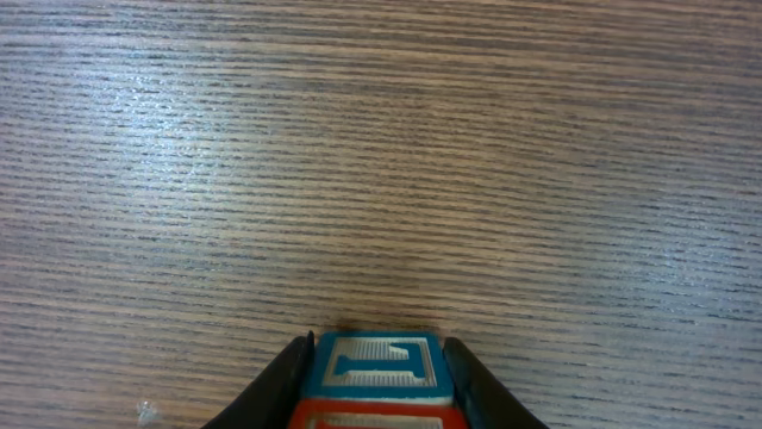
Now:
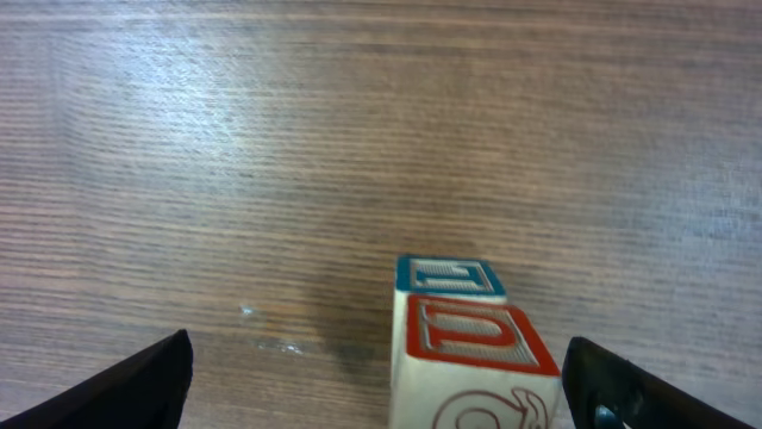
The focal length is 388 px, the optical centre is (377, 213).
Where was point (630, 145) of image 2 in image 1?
[625, 205]
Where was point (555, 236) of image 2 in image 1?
[539, 317]
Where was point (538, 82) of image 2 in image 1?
[512, 128]
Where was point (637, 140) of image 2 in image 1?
[633, 198]
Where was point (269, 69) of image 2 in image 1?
[180, 107]
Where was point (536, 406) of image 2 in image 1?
moved
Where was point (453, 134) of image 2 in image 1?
[408, 189]
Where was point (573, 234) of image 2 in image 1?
[561, 314]
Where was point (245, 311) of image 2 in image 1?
[142, 415]
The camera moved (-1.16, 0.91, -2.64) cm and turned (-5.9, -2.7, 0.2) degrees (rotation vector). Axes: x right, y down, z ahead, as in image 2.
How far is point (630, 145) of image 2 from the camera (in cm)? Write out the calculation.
In image 1: (625, 205)
Lens distortion: small
Without the rotation = (625, 205) rotated by (5.9, 2.7, -0.2) degrees = (654, 163)
Parallax in x = 654 - 630 = 24 px
Pixels from centre = 654 - 377 = 277 px
Depth = (focal length × move right - pixels from centre × move ahead) / parallax = (388 × (-1.16) - 277 × (-2.64)) / 24 = (-450.08 - (-731.28)) / 24 = 281.2 / 24 = 11.7 cm
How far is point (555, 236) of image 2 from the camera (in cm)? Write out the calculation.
In image 1: (539, 317)
Lens distortion: small
Without the rotation = (539, 317) rotated by (5.9, 2.7, -0.2) degrees = (557, 276)
Parallax in y = 276 - 236 = 40 px
Pixels from centre = 276 - 213 = 63 px
Depth = (focal length × move down - pixels from centre × move ahead) / parallax = (388 × 0.91 - 63 × (-2.64)) / 40 = (353.08 - (-166.32)) / 40 = 519.4 / 40 = 13.0 cm
